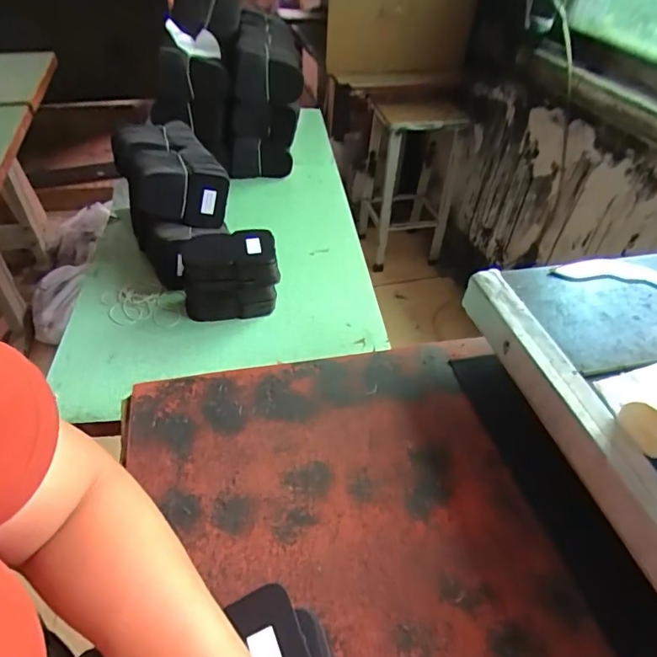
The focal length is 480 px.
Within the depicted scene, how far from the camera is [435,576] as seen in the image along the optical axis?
462mm

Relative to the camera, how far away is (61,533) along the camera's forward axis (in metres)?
0.323

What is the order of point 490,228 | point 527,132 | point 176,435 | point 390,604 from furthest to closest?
point 490,228
point 527,132
point 176,435
point 390,604

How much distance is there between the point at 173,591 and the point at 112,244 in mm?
766

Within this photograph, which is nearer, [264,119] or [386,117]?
[264,119]

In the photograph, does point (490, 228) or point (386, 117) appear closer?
point (386, 117)

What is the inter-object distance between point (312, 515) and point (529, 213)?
1.555m

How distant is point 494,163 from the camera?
185.6 centimetres

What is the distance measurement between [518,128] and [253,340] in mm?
1447

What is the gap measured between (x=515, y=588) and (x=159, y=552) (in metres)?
0.330

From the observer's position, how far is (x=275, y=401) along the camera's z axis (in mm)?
601

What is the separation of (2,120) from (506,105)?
1.559 m

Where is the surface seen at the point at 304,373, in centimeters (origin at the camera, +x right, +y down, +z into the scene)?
(-3.2, 6.0, 63.5)

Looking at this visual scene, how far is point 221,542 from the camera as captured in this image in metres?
0.473

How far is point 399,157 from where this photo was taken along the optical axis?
5.402 feet

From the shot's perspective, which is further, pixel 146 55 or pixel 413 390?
pixel 146 55

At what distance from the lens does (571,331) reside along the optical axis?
0.543 m

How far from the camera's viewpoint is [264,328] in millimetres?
804

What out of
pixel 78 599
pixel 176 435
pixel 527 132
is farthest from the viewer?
pixel 527 132

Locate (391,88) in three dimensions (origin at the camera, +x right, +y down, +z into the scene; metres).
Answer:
(0.234, -0.894, 1.772)

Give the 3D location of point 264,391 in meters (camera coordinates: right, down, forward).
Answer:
(-0.083, 0.080, 0.609)

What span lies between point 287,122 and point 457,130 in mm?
988

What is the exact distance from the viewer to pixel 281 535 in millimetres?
479
